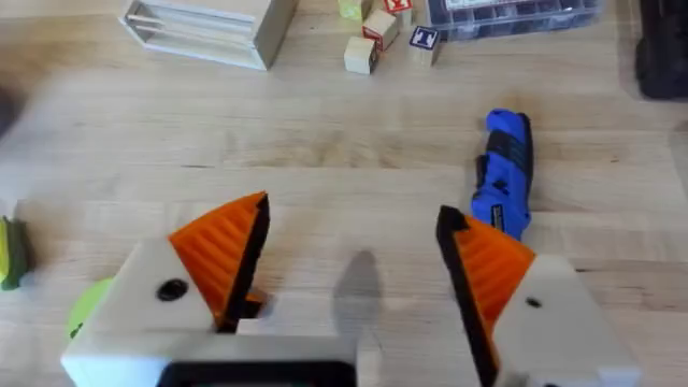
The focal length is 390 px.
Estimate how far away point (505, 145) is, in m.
0.390
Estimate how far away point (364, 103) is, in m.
0.462
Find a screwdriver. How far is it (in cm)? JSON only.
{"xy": [503, 172], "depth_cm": 38.0}
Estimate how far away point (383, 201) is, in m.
0.422
